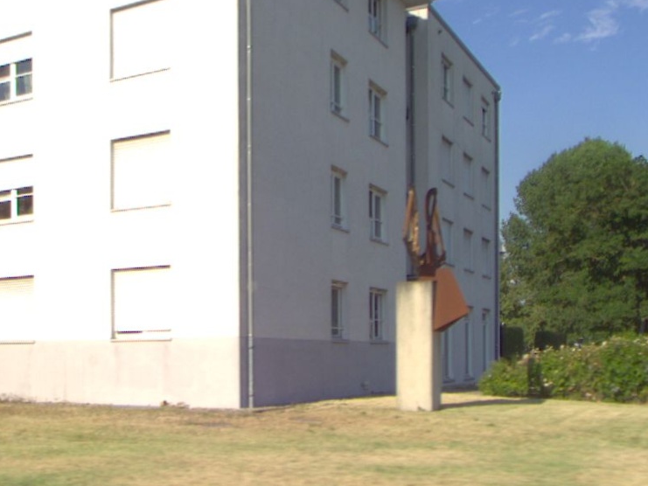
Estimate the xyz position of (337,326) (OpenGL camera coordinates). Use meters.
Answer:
(0.33, -2.04, -22.18)

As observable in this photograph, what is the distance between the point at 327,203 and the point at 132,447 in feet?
35.6

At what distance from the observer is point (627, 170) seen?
70135 mm

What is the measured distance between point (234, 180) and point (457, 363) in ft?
55.0

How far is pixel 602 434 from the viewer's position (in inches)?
558

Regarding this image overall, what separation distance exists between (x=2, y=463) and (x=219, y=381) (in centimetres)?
758

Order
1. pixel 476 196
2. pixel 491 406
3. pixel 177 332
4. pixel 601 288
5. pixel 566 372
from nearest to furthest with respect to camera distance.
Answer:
pixel 177 332, pixel 491 406, pixel 566 372, pixel 476 196, pixel 601 288

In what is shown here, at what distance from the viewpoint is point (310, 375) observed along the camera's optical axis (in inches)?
779

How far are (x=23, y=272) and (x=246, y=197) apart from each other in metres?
5.84

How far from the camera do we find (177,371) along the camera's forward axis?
1726 centimetres

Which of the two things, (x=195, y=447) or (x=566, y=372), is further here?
(x=566, y=372)

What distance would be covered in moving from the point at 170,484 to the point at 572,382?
17.1m

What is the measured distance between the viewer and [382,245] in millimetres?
24778

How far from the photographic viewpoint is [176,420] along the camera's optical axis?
581 inches

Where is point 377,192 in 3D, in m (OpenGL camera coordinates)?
(1.40, 1.31, -24.99)

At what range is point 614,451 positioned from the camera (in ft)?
39.6

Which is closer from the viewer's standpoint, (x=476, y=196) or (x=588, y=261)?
(x=476, y=196)

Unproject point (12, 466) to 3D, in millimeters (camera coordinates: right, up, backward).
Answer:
(-3563, -2439, -9280)

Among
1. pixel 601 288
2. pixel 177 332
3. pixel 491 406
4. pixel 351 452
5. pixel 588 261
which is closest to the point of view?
pixel 351 452

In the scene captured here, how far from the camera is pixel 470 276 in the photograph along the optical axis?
33632 millimetres

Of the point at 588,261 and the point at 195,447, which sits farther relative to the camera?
the point at 588,261

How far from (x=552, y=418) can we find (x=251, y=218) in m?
6.94

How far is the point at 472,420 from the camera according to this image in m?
15.7
